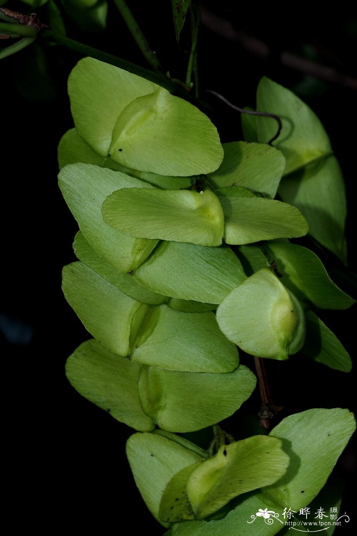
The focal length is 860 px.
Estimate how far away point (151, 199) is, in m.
0.182
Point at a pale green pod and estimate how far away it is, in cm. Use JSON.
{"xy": [262, 317], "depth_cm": 18.2}
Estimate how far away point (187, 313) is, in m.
0.193
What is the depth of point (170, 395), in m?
0.202
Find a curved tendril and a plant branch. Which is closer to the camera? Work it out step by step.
Curved tendril: pixel (251, 114), depth ≈ 22.5 cm
Plant branch: pixel (111, 61), depth ≈ 18.6 cm
Compare the depths: 18.6 < 22.5
Closer: plant branch
